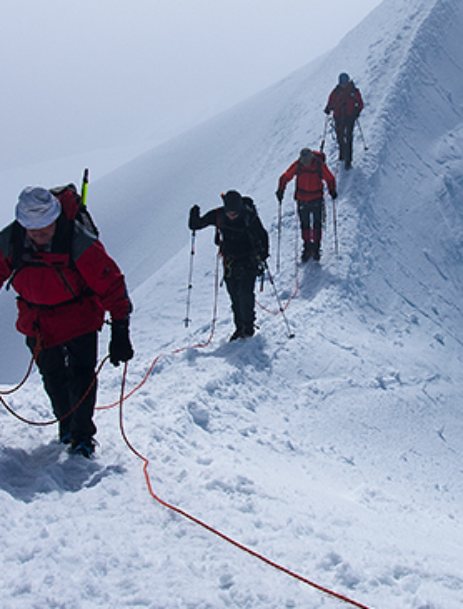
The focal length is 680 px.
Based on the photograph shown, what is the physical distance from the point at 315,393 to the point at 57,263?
4.63 meters

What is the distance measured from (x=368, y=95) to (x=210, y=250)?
5899 mm

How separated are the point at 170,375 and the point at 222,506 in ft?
11.4

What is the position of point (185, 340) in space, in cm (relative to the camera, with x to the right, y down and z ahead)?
(-65, 48, 1069)

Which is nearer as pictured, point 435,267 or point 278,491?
point 278,491

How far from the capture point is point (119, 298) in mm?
5858

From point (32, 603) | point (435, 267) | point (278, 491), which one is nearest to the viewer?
point (32, 603)

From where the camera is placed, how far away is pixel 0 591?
4258 millimetres

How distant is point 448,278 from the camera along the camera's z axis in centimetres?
1385

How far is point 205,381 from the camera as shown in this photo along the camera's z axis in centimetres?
849

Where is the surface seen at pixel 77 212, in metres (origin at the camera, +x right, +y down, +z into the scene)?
(-1.32, -0.83, 6.06)

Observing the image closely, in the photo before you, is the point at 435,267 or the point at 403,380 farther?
the point at 435,267

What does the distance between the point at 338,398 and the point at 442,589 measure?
196 inches

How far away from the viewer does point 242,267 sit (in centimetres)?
916

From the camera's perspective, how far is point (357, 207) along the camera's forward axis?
1372 cm

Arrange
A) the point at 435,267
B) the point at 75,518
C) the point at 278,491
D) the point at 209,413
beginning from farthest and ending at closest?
1. the point at 435,267
2. the point at 209,413
3. the point at 278,491
4. the point at 75,518

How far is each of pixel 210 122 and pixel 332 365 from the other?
23330mm

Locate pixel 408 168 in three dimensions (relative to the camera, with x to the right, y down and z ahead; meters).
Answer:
(4.16, -3.15, 15.28)

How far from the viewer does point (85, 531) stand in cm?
486

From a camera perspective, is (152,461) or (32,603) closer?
(32,603)

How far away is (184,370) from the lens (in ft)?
29.2

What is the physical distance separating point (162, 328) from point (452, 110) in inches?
410

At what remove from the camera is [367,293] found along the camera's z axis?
1218 cm
